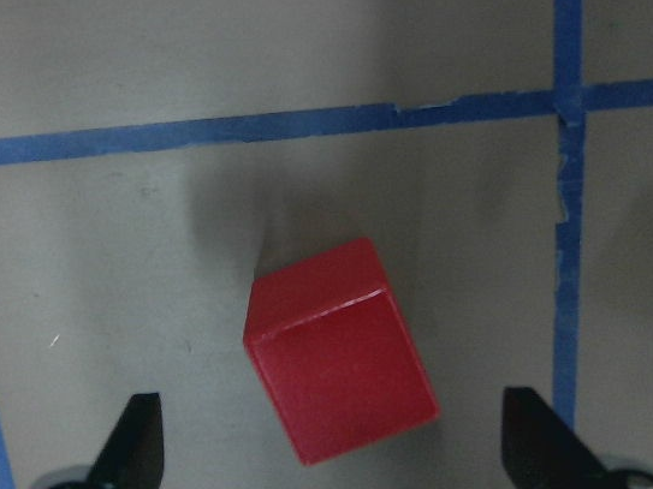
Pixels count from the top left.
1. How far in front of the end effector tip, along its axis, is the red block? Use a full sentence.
In the gripper's forward direction, the gap from the tips to the red block measures 8 mm.
